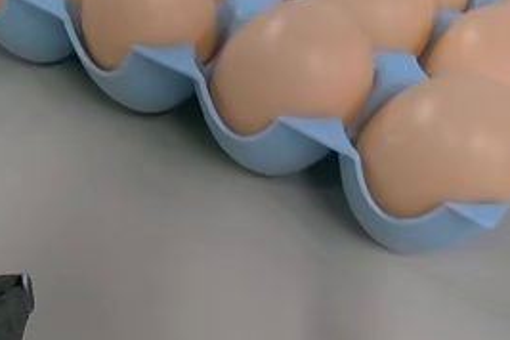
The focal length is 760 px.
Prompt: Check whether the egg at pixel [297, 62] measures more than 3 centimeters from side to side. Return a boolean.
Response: True

